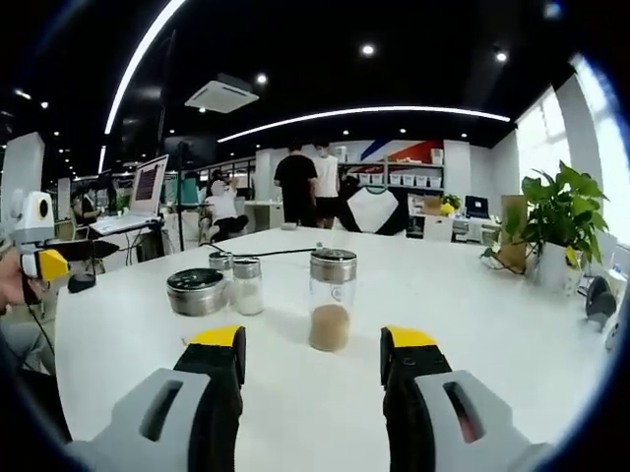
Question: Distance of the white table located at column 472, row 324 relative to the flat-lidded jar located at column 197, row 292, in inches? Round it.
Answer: approx. 15 inches

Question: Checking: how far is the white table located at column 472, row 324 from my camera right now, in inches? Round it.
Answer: approx. 10 inches

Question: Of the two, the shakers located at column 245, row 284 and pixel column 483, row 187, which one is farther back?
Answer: pixel column 483, row 187

